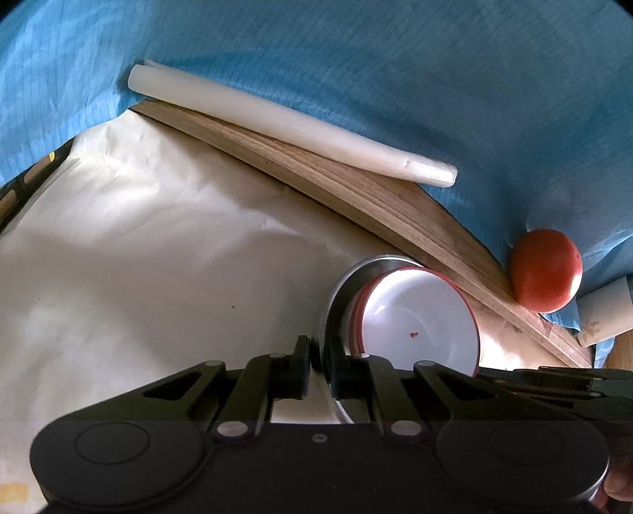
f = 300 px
What's the z-distance of the cream paper at pixel <137, 256> from the camera? -> The cream paper at pixel <137, 256> sits about 7 inches away.
Find the distance between the metal plate at pixel <336, 301> and the camera. -> I'd say 6 inches.
What's the camera's distance to the white bowl at pixel <420, 328>? -> Depth: 7 inches.
